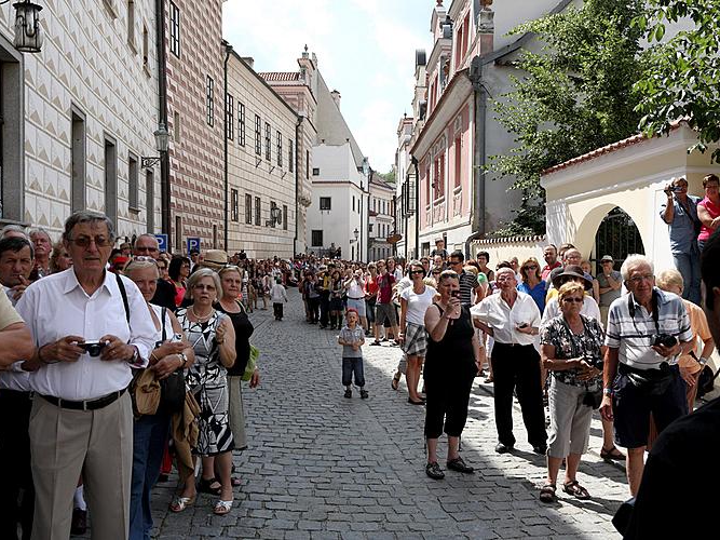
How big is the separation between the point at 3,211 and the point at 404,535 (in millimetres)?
6896

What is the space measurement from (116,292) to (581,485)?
4.17m

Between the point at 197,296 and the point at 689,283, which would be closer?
the point at 197,296

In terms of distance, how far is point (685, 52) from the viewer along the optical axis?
830 centimetres

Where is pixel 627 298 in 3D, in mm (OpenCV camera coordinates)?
(2005, 214, 5057)

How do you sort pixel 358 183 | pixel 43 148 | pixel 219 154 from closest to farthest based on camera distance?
pixel 43 148
pixel 219 154
pixel 358 183

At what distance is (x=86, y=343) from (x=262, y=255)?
34930 millimetres

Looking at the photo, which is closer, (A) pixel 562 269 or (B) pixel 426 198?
(A) pixel 562 269

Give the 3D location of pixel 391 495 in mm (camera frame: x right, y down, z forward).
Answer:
(259, 1859, 5596)

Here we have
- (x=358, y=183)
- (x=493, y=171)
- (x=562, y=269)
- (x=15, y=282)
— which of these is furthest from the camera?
(x=358, y=183)

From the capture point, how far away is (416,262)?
11609 mm

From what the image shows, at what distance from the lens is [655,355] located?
4.84 m

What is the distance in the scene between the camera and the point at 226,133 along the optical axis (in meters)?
30.4

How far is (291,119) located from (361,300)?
32.1 m

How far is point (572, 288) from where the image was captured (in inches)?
220

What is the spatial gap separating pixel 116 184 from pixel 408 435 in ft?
31.6

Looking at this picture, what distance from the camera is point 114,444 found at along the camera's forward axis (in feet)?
11.8

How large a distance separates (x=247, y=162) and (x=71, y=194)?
23.6 meters

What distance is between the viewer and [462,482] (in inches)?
233

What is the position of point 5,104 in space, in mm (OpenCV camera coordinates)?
(-4548, -2129, 8743)

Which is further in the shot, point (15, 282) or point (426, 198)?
point (426, 198)

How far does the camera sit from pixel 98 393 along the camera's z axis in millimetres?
3477

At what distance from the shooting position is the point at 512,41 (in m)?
20.0
